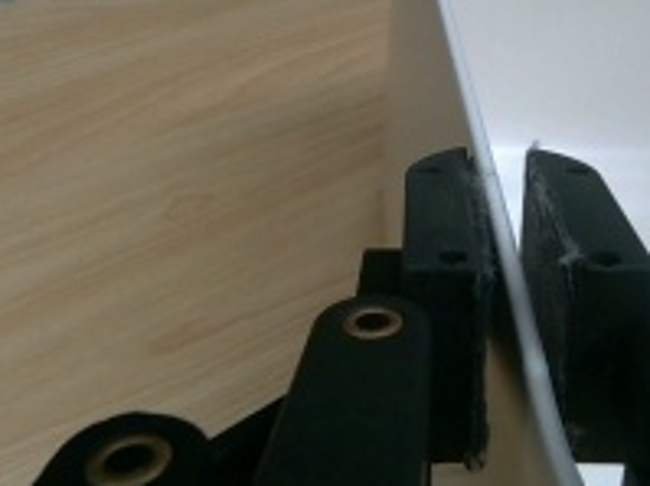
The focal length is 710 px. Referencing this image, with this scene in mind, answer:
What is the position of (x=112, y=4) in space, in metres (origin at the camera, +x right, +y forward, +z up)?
(-0.116, 0.404, 0.132)

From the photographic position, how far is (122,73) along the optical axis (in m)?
0.36

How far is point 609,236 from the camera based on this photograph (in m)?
0.08

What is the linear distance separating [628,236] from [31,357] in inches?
8.58

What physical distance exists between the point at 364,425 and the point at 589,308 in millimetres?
29

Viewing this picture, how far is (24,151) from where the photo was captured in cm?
31.9

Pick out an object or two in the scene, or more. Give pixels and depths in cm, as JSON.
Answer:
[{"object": "thin white wall", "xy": [507, 272], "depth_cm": 8.5}]

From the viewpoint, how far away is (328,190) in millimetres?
302

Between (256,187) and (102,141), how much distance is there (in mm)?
73

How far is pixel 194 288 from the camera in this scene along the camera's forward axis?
0.878 feet

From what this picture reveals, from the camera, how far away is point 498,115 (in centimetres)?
29.1

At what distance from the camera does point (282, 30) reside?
389 millimetres

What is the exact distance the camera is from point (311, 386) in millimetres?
65

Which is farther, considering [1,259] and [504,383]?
[1,259]

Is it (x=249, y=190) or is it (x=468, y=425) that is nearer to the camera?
(x=468, y=425)

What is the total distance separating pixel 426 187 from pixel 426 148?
0.07 metres

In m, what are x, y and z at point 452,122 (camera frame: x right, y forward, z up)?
(0.023, 0.124, 0.021)

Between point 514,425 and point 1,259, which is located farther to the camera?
point 1,259
